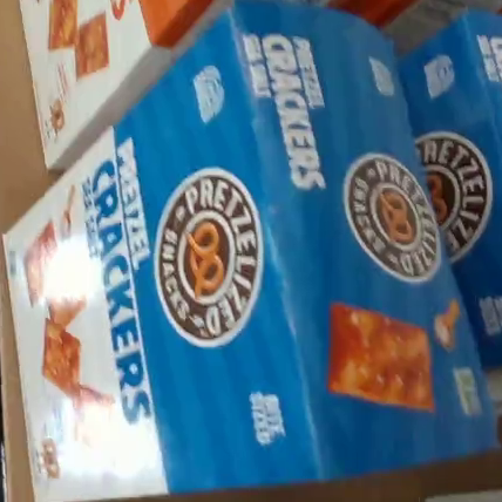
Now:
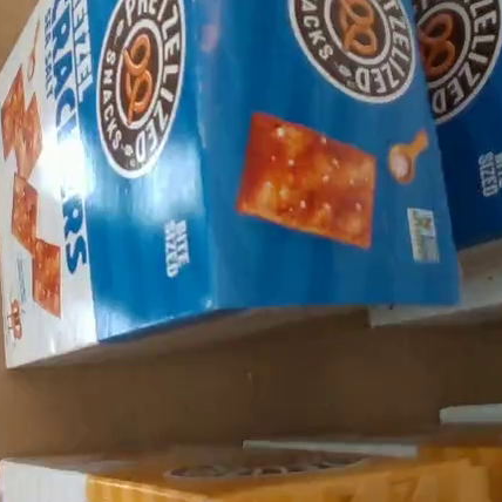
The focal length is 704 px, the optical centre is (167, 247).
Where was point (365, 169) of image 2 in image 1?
[420, 341]
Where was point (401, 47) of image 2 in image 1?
[429, 230]
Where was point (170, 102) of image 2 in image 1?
[247, 288]
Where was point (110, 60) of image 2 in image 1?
[170, 239]
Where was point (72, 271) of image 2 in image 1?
[131, 422]
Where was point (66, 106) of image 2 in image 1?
[116, 269]
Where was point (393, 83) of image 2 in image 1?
[428, 262]
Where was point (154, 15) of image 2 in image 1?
[221, 210]
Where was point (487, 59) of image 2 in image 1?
[478, 217]
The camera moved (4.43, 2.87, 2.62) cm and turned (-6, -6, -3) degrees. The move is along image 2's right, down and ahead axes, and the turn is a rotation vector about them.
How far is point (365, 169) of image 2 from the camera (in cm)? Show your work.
In image 1: (420, 341)
Lens distortion: small
With the camera's turn undone = (420, 341) rotated by (6, 6, 3) degrees = (500, 285)
Shift in x = 500 - 365 = 135 px
Pixels from centre = 500 - 167 = 333 px
Depth = (focal length · move right - pixels from centre · move ahead) / shift = (704 · 4.43 - 333 · 2.62) / 135 = (3118.72 - 872.46) / 135 = 2246.26 / 135 = 16.6 cm
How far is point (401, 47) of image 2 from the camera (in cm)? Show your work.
In image 1: (429, 230)
Lens distortion: small
With the camera's turn undone = (429, 230) rotated by (6, 6, 3) degrees = (522, 170)
Shift in y = 170 - 47 = 123 px
Pixels from centre = 170 - 247 = -77 px
Depth = (focal length · move down - pixels from centre · move ahead) / shift = (704 · 2.87 - (-77) · 2.62) / 123 = (2020.48 - (-201.74)) / 123 = 2222.22 / 123 = 18.1 cm
